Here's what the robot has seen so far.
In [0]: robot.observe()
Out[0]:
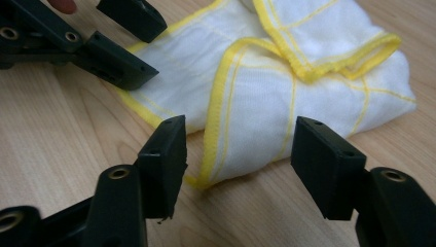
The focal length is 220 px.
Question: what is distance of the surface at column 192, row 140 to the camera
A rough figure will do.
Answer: 135 millimetres or so.

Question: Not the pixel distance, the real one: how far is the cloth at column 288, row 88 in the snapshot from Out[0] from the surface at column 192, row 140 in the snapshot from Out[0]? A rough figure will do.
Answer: My estimate is 64 millimetres.

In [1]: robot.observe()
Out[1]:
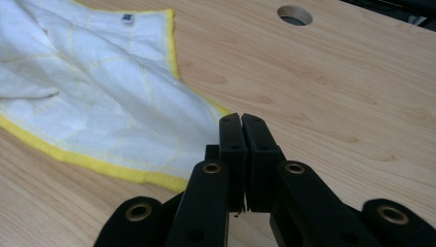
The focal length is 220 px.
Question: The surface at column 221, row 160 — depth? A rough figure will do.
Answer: It's 79 millimetres away.

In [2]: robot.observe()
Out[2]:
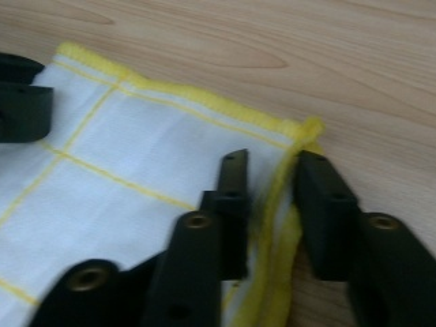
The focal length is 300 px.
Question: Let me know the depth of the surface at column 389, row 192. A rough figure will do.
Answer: Around 105 millimetres.

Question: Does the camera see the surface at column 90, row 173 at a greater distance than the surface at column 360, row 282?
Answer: yes

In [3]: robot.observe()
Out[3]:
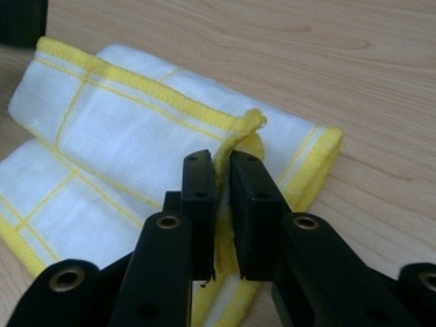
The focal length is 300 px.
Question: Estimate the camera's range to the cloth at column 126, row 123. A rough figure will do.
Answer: The depth is 109 millimetres.

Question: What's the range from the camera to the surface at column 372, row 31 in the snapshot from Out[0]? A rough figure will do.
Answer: Close to 137 millimetres.

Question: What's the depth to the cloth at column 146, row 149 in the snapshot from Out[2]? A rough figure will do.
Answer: Close to 105 millimetres.

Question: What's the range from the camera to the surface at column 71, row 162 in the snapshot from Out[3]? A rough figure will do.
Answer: I'd say 124 millimetres.

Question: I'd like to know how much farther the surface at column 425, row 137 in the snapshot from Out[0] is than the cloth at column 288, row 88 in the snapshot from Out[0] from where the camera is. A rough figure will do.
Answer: Around 29 millimetres, I think.

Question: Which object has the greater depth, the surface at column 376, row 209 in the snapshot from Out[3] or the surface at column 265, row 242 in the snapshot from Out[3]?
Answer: The surface at column 376, row 209 in the snapshot from Out[3] is more distant.

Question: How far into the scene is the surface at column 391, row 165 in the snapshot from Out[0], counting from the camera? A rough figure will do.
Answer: 142 millimetres, roughly.

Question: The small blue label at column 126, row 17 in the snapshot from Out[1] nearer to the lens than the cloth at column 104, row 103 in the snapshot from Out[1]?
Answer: no

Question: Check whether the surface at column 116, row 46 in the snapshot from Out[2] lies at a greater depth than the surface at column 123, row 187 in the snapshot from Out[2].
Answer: yes

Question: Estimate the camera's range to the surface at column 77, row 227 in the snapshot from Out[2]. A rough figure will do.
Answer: About 98 millimetres.

